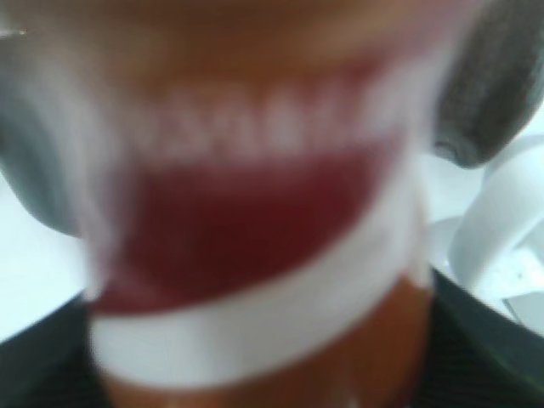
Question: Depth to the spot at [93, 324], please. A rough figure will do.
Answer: It's roughly 8 cm from the lens.

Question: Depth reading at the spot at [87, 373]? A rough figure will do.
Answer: Its depth is about 7 cm.

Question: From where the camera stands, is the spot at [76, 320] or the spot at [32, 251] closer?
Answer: Pretty sure it's the spot at [76, 320].

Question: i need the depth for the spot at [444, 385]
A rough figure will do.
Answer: 7 cm, roughly.

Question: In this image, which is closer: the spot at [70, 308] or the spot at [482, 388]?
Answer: The spot at [482, 388] is nearer the lens.

